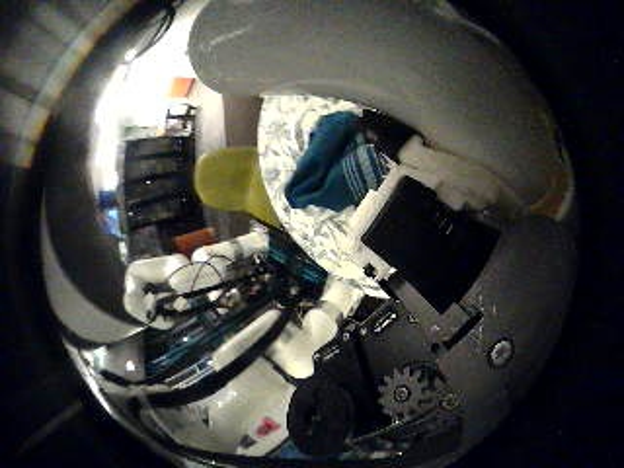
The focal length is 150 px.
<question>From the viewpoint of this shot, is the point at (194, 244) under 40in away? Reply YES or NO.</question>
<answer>NO</answer>
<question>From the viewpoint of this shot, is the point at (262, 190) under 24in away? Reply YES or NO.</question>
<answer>NO</answer>
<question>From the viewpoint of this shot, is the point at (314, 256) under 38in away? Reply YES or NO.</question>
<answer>YES</answer>
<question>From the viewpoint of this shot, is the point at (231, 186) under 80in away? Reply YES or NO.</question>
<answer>YES</answer>
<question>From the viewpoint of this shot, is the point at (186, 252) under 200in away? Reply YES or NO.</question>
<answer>YES</answer>
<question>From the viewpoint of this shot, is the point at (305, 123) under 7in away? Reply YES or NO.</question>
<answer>NO</answer>
